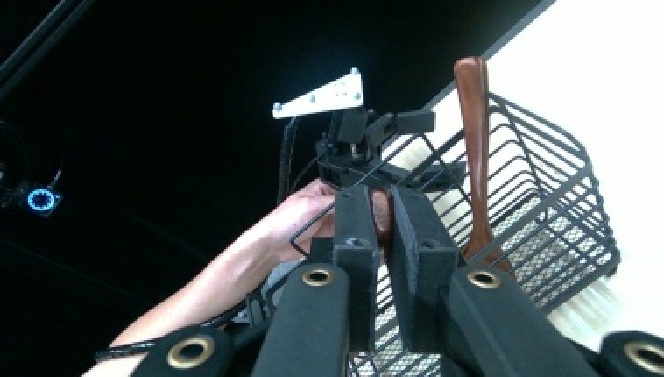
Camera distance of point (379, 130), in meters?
0.381 meters from the camera.
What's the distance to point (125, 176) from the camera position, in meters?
I'd say 1.081 meters.
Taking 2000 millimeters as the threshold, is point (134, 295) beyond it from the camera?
no
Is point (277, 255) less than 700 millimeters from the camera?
yes
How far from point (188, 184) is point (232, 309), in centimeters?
roughly 82.3 centimeters
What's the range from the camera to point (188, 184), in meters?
That's 1.142 meters.
